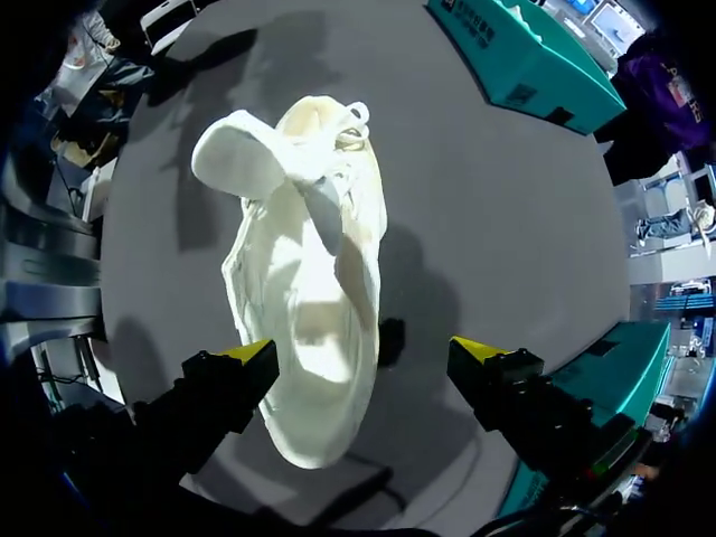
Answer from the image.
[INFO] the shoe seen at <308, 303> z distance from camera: 0.19 metres
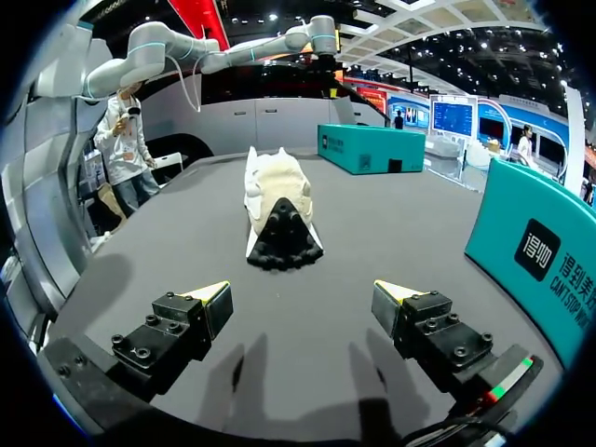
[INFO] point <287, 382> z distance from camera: 0.10 metres
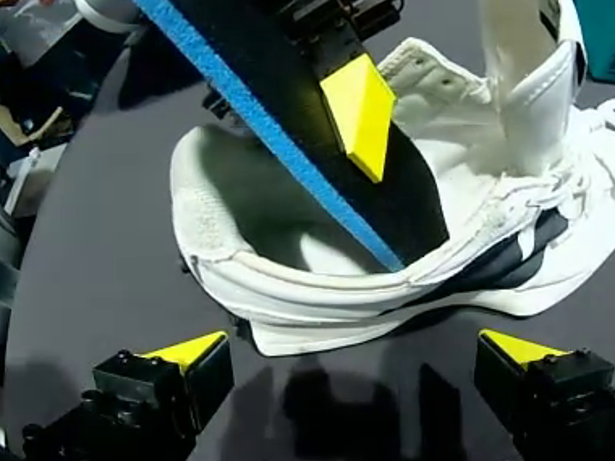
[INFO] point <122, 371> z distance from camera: 0.07 metres
